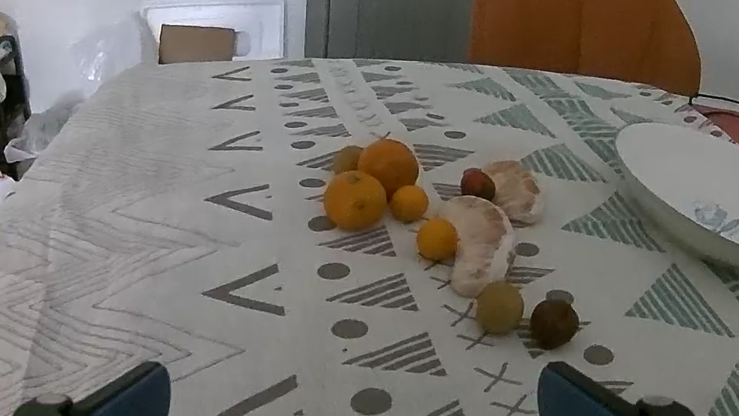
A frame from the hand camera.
Q: Find the true width of the greenish round fruit at column 500, row 308. Answer in centimeters. Leave out the unit.
A: 2.6
Q: What's the distance between the greenish round fruit at column 500, row 308 and the small red fruit at column 477, row 183 in centimeters? Leave out the unit.
A: 12.4
Q: Give the depth of the orange chair at column 581, row 14 relative to the camera. Answer in centimeters. Leave out the unit.
A: 88.2
